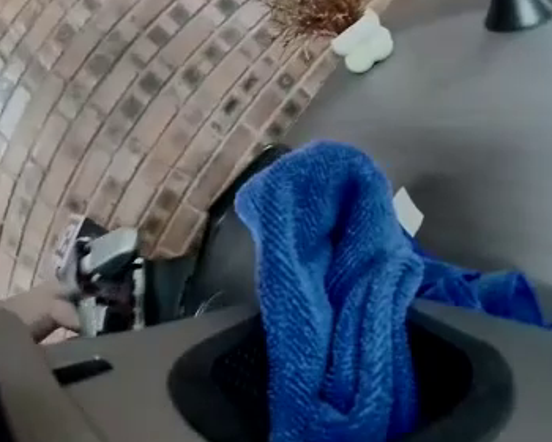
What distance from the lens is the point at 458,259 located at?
120 millimetres

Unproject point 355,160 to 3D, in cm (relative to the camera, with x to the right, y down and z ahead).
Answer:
(2.9, -2.2, 8.3)

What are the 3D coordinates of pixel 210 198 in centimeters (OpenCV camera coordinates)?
(-16.7, -5.5, 61.4)

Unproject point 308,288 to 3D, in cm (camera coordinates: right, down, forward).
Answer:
(1.0, 2.2, 7.7)

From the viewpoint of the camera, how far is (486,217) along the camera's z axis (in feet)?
0.369

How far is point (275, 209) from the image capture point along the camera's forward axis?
0.078m

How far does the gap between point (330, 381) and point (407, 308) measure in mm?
36

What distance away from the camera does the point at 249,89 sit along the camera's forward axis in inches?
21.65

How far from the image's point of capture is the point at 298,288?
7.6 centimetres

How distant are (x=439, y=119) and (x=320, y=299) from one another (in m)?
0.206

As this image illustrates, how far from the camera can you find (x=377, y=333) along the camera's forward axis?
70 mm

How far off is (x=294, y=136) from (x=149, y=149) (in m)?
0.341

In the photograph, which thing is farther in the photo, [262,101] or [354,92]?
[262,101]

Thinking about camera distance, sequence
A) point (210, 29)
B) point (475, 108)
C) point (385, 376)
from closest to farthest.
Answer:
point (385, 376)
point (475, 108)
point (210, 29)

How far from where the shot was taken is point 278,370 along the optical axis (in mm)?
76

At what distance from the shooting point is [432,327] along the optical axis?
0.065 metres

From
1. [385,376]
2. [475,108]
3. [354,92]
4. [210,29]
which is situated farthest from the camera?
[210,29]

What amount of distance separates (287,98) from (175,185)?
1.187 feet

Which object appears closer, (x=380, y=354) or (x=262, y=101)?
(x=380, y=354)

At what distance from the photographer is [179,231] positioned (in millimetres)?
616

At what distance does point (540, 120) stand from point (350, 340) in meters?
0.190

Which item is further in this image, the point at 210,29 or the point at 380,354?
the point at 210,29

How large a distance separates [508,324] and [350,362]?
0.052m
